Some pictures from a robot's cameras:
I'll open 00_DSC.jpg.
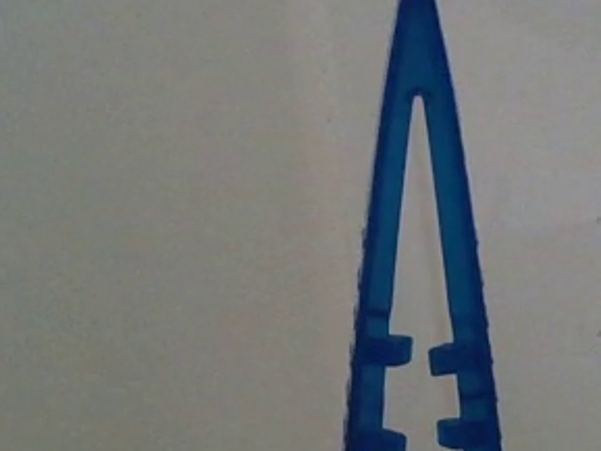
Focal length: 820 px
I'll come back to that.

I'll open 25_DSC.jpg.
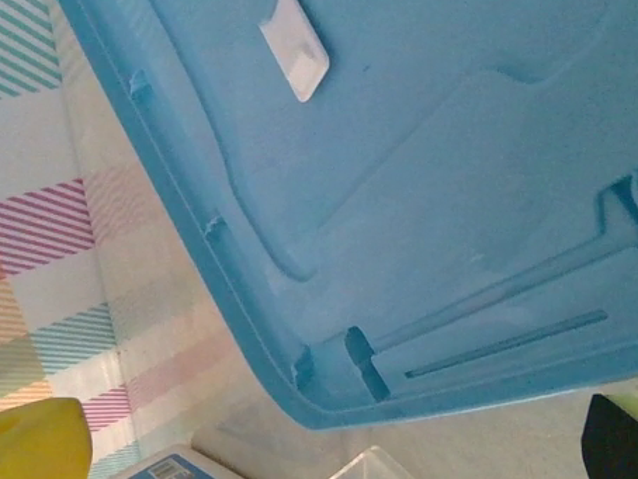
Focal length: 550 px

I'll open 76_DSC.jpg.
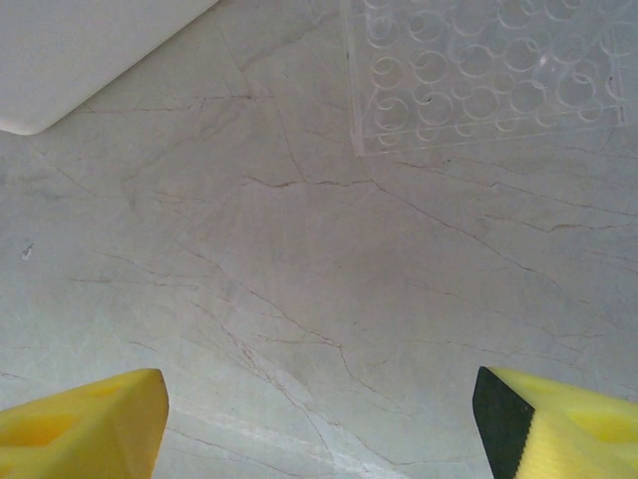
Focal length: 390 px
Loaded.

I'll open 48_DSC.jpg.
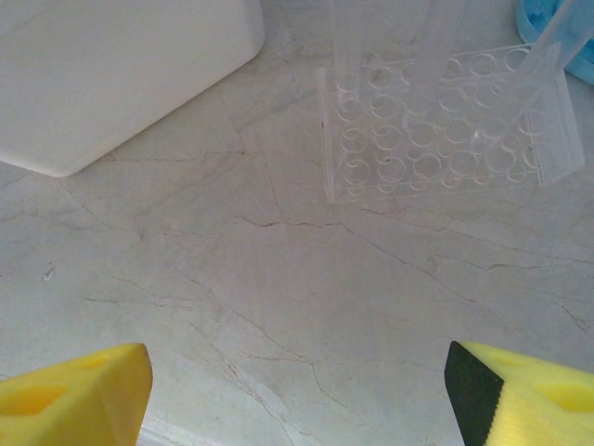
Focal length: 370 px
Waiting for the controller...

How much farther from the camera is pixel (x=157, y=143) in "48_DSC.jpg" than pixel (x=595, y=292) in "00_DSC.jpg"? 3.4 inches
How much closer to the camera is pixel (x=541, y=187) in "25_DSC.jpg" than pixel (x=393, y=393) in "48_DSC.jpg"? 4.1 inches
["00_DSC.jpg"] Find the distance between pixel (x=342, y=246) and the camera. around 7.7 inches
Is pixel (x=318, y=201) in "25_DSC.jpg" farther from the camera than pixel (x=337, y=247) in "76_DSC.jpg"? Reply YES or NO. NO
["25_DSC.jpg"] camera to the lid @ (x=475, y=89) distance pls around 4.1 inches
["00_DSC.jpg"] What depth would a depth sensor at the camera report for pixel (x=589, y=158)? around 6.9 inches
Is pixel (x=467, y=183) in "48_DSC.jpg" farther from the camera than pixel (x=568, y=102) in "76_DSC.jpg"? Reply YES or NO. YES
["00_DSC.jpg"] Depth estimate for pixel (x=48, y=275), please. around 8.6 inches
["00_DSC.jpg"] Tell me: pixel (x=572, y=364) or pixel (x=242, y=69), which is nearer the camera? pixel (x=572, y=364)
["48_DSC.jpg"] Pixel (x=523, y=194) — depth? around 8.6 inches
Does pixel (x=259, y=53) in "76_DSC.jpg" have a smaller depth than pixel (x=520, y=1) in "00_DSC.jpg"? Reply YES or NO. NO
